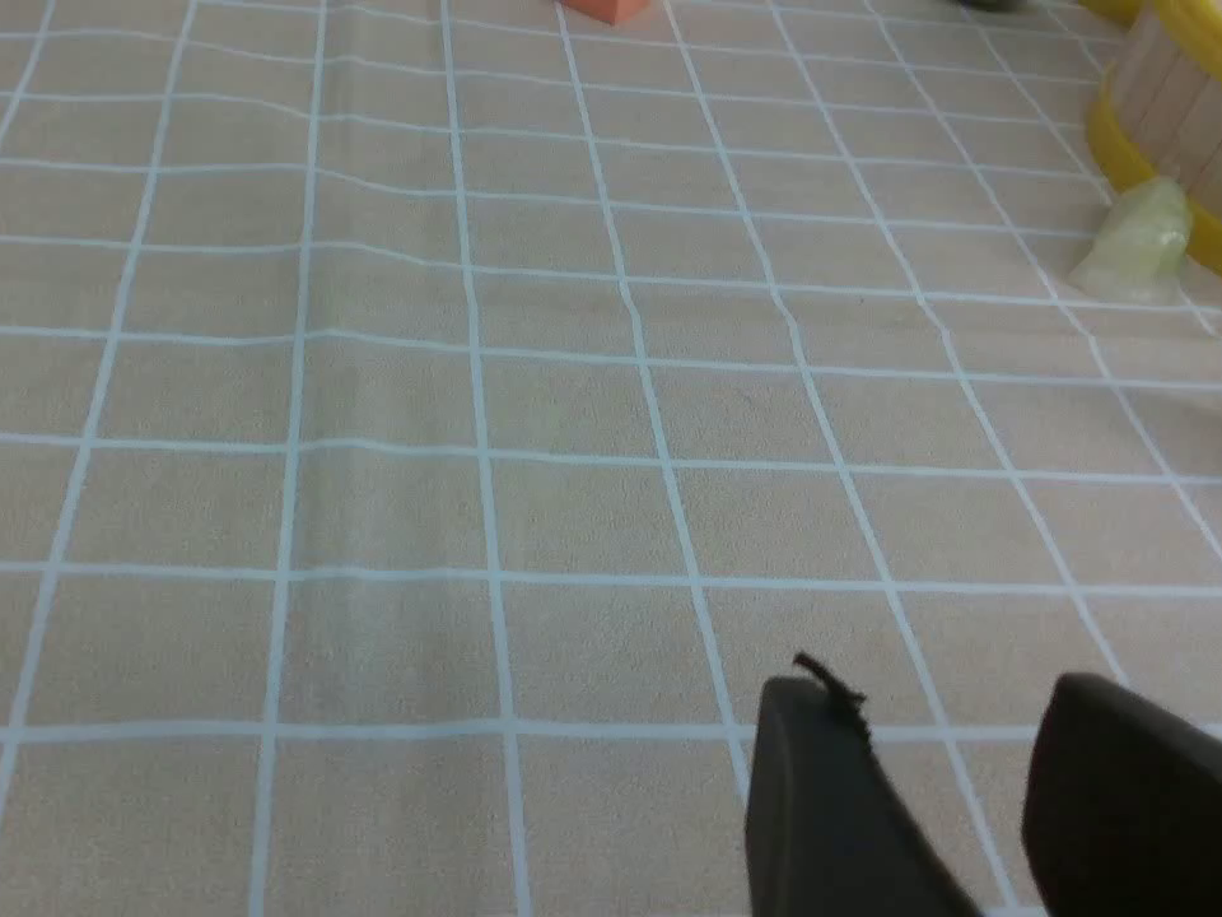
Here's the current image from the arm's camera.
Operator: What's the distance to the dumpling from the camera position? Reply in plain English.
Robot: Around 383 mm.
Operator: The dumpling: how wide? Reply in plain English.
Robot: It measures about 28 mm.
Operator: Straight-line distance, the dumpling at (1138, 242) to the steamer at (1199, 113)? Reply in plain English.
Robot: Close to 50 mm.
